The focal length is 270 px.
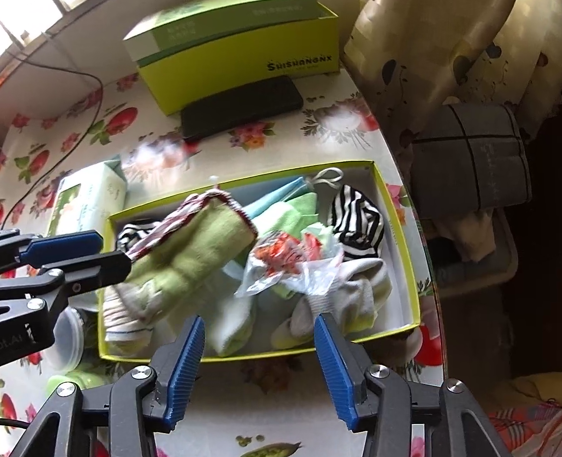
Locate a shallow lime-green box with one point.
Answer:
(407, 269)

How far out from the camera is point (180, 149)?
31.8 cm

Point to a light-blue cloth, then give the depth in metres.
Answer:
[280, 192], 0.235 metres

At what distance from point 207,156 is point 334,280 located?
0.709 feet

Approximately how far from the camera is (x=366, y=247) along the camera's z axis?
8.16 inches

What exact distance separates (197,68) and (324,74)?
0.603 feet

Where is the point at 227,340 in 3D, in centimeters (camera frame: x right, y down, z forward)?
(-3.8, 8.1, 18.0)

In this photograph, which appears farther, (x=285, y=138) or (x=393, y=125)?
(x=393, y=125)

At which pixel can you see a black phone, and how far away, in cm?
[241, 105], 32.4 cm

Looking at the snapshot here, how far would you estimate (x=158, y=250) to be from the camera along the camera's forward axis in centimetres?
17.2

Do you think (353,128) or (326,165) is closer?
(326,165)

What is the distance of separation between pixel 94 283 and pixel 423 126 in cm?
45.1

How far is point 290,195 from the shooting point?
0.234 m

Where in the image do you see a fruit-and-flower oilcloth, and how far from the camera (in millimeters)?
[293,442], 174 millimeters

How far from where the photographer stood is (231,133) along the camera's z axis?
0.317m

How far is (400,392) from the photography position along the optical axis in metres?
0.064

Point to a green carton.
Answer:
(215,16)

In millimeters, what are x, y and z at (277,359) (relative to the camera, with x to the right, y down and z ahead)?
(-1, 110, 207)

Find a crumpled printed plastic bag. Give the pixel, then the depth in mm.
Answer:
[289, 260], 178 mm

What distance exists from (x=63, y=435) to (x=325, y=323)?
10.6cm

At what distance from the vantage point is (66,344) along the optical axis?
0.561 feet

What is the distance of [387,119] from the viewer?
40.9cm

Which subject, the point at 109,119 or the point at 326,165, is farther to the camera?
the point at 109,119
